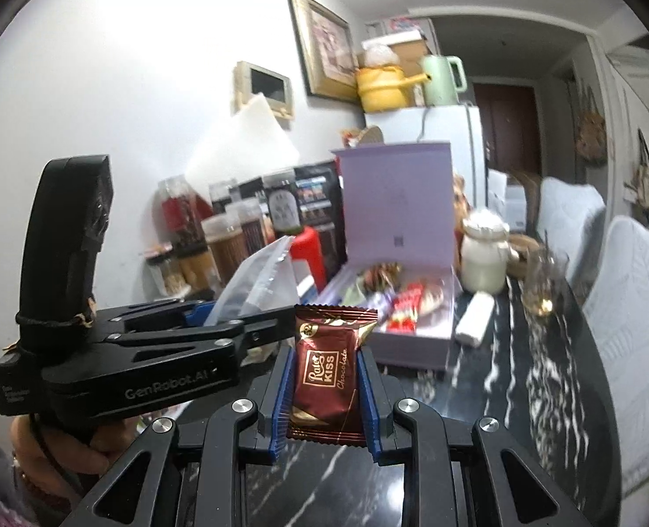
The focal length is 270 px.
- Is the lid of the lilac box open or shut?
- The lid of the lilac box is open.
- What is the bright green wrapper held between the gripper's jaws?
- The wrapper between the gripper's jaws is dark red-brown, not bright green, and it looks like a wrapped sweet.
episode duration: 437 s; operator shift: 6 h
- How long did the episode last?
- The episode lasted 437 s.
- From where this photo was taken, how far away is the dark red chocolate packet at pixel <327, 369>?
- 11.0 cm
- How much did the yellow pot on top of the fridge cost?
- The photo doesn't show what the yellow pot cost, so I can't tell.
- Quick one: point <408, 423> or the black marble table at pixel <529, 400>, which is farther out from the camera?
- the black marble table at pixel <529, 400>
